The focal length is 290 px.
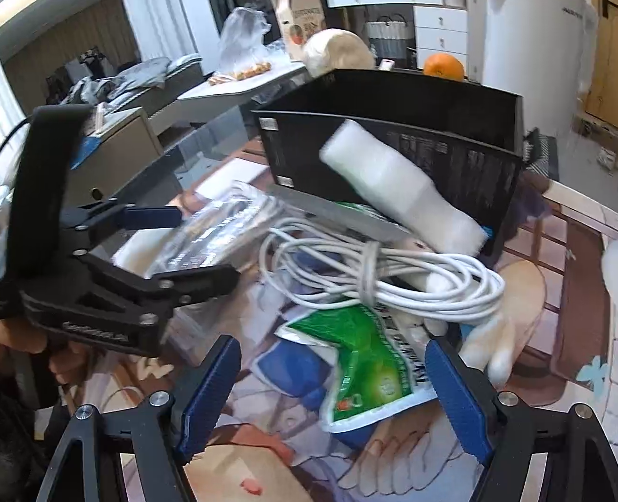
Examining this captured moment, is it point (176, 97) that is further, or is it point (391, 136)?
point (176, 97)

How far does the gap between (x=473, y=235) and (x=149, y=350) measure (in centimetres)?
15.9

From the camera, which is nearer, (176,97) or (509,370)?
(509,370)

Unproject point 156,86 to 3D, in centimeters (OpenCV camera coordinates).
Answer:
(-95.2, -101.1, 138.2)

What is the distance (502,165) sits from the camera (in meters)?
0.11

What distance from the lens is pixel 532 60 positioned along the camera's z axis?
7.95 inches

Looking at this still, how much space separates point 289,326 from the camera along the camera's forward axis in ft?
0.47

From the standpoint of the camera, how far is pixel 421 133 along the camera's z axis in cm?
13.1

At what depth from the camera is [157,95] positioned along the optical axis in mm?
1421

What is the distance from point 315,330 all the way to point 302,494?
0.08 m

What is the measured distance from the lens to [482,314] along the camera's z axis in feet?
0.31

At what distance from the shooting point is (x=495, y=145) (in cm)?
20.0

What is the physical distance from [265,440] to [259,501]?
0.106 feet

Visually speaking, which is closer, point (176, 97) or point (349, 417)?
point (349, 417)

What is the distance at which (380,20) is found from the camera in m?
1.66

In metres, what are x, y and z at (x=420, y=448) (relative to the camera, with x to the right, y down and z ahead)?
(0.048, 0.087, 0.099)

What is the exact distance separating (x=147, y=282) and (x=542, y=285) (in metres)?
0.22

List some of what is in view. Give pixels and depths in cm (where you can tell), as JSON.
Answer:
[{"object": "green packet", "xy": [366, 364], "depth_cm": 11.0}, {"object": "cable coil", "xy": [385, 275]}, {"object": "cord bag", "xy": [210, 232]}]
